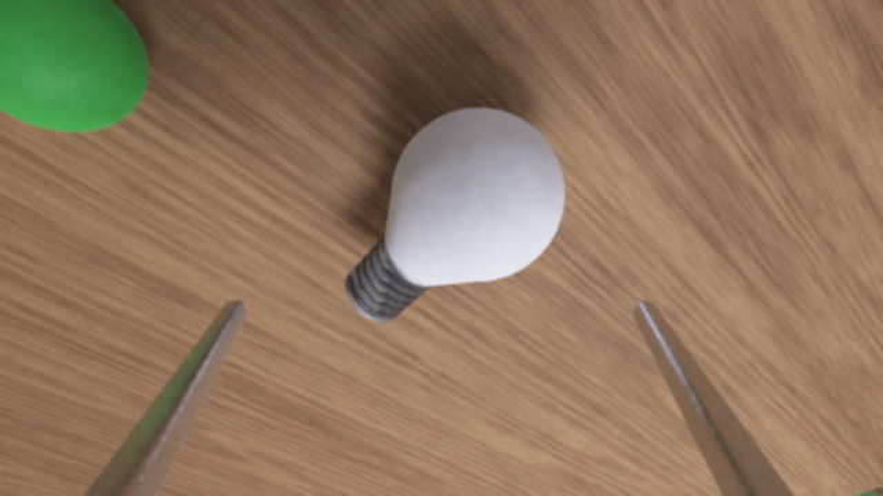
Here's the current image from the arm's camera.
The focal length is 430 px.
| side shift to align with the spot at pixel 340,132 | left: 4 centimetres |
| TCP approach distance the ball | 3 centimetres |
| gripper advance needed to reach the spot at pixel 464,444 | 7 centimetres |
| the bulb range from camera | 12 centimetres |
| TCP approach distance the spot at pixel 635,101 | 7 centimetres |
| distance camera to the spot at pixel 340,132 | 16 centimetres |
